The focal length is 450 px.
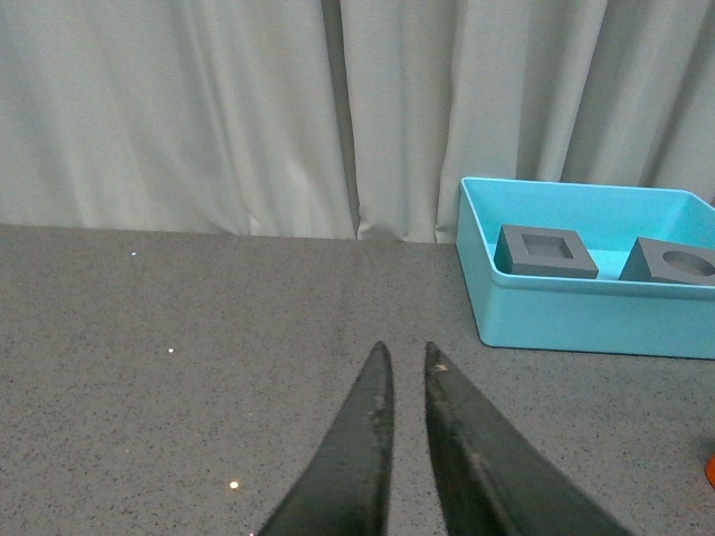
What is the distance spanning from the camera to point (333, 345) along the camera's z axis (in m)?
0.491

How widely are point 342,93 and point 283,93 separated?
7.5 cm

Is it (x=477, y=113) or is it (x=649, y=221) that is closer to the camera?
(x=477, y=113)

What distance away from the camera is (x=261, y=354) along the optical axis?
1.560 feet

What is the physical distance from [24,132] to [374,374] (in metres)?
0.720

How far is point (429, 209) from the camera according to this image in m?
0.666

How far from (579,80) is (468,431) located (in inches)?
23.51

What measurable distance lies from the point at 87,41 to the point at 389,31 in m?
0.365

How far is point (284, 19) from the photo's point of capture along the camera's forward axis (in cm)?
50.5

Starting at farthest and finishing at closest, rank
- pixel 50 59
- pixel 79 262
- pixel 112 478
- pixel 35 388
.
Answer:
1. pixel 79 262
2. pixel 50 59
3. pixel 35 388
4. pixel 112 478

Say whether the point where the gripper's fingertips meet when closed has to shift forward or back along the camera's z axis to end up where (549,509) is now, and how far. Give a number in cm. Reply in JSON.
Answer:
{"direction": "back", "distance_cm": 4.4}

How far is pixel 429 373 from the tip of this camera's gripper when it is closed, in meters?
0.015

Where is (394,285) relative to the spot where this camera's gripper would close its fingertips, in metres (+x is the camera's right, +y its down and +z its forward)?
(0.040, -0.005, 0.486)

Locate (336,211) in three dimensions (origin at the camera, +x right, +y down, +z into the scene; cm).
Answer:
(-2.9, -9.2, 64.9)

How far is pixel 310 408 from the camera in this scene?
418 millimetres

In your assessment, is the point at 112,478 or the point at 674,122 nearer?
the point at 112,478

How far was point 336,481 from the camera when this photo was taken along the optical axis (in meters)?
0.062

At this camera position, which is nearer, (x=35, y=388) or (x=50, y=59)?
(x=35, y=388)

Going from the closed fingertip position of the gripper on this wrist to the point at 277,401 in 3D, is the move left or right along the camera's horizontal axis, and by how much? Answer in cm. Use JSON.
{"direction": "left", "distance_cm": 8.6}

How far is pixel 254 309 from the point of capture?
537 mm

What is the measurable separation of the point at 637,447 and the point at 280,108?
21.22 inches

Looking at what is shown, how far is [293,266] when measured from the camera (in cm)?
61.9

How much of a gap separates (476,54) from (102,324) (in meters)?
0.532

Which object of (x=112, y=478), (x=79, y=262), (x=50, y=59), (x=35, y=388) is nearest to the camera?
(x=112, y=478)

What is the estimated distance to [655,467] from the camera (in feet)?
1.239

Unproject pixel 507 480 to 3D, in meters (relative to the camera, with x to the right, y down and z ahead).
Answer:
(0.021, 0.029, 0.062)

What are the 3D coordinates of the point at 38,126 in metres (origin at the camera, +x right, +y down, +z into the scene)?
(-0.430, -0.200, 0.596)
